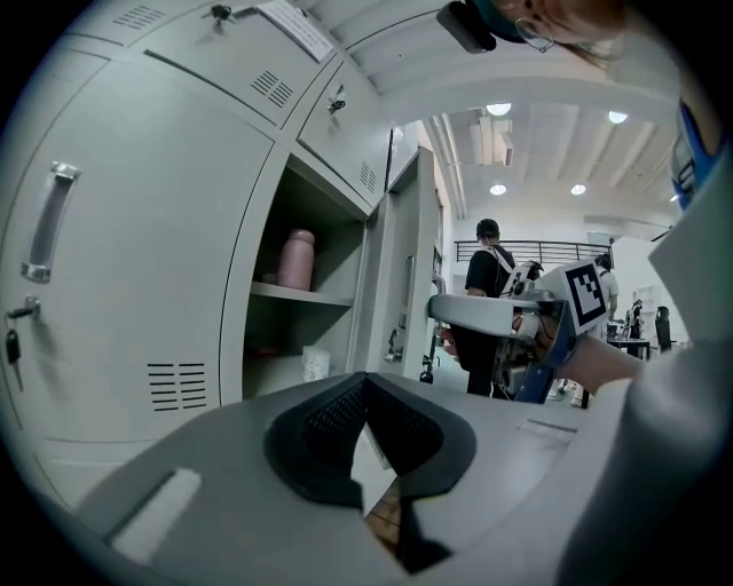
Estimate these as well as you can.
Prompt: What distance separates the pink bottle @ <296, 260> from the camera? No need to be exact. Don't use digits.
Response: thirty-five centimetres

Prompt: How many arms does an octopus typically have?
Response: Eight arms.

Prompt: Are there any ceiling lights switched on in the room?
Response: Yes, there are.

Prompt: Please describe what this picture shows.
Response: A fisheye view from a gripper with black fingers shows grey lockers, one of them open with a pink bottle on its shelf, while people stand in a bright room behind.

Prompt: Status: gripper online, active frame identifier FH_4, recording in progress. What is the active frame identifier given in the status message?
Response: FH_4

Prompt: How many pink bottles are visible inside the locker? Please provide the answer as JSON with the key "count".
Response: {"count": 1}

